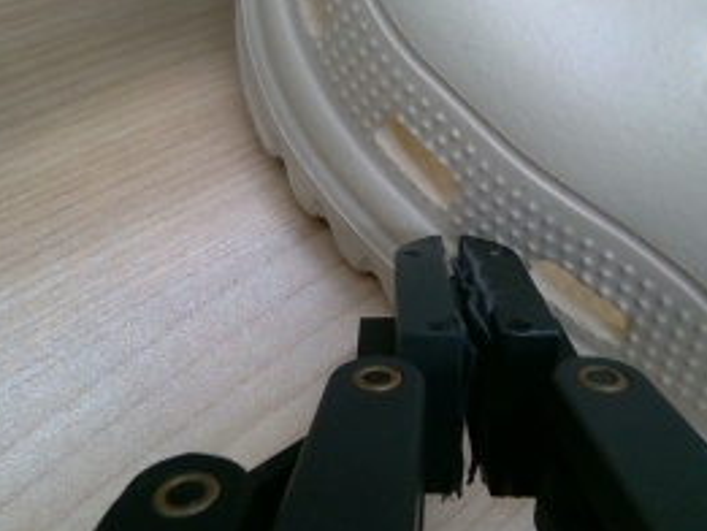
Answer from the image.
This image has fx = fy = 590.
(1) Guess how far the surface at (269, 150) is from the lens.
A: 6.7 cm
B: 47.0 cm
C: 12.9 cm
D: 24.6 cm
Solution: C: 12.9 cm
(2) Need depth of the surface at (529, 256) from the camera.
A: 9.1 cm
B: 5.7 cm
Solution: A: 9.1 cm
(3) Give me the depth of the surface at (594, 437).
A: 5.9 cm
B: 3.4 cm
Solution: A: 5.9 cm
(4) Tell me how far into the scene the surface at (464, 253) sits, measured from the camera.
A: 9.2 cm
B: 3.1 cm
C: 4.5 cm
D: 6.4 cm
Solution: A: 9.2 cm
(5) From the camera, how far is the surface at (14, 326)?
A: 1.4 cm
B: 2.8 cm
C: 11.3 cm
D: 5.6 cm
Solution: C: 11.3 cm
(6) So how far away from us is the surface at (656, 52) in this picture?
A: 7.9 cm
B: 14.3 cm
C: 46.8 cm
D: 25.9 cm
Solution: A: 7.9 cm
(7) Where along the depth axis is the surface at (632, 405), counting from the camera?
A: 6.2 cm
B: 3.3 cm
C: 1.8 cm
Solution: A: 6.2 cm
